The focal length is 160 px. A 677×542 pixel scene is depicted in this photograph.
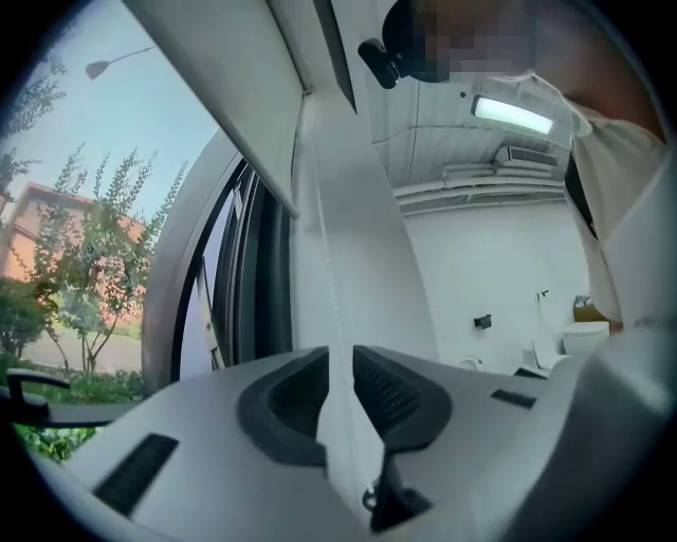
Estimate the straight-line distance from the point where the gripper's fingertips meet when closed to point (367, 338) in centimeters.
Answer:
13.4

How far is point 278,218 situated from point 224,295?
0.180 metres

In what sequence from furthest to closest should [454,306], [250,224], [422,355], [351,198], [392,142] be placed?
[454,306] > [392,142] > [351,198] > [250,224] > [422,355]

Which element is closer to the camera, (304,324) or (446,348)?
(304,324)

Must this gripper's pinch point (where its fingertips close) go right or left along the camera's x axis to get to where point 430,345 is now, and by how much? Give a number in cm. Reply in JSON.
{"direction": "right", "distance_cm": 12.5}

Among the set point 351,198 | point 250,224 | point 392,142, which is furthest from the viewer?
point 392,142

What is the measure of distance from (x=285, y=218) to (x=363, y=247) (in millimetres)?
174

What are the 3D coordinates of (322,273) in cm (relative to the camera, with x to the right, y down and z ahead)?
(-3.0, 0.7, 27.9)

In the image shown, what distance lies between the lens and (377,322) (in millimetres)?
233

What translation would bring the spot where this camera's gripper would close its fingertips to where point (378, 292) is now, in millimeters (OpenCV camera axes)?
(53, -17, 136)

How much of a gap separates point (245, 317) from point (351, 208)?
27.0 cm

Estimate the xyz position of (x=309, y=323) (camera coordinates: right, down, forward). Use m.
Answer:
(-0.050, 0.090, 0.257)

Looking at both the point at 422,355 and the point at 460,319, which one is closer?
the point at 422,355

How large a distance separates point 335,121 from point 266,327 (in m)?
0.663

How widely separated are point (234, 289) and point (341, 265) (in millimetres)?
176

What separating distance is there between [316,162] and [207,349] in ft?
1.630

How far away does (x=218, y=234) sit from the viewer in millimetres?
312

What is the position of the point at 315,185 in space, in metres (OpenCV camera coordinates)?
(-0.056, -0.201, 0.353)

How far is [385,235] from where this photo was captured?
0.892 ft

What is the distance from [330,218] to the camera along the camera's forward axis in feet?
1.023

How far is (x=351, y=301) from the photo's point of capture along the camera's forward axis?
0.828 feet

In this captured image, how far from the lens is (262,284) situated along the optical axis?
0.841 feet

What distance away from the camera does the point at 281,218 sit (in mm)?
304

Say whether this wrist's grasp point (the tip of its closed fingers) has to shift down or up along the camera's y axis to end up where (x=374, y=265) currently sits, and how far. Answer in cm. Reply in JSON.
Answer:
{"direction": "up", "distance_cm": 6.1}

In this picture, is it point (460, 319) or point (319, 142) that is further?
point (460, 319)

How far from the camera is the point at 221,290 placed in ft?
0.865

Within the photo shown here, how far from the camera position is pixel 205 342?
0.225m
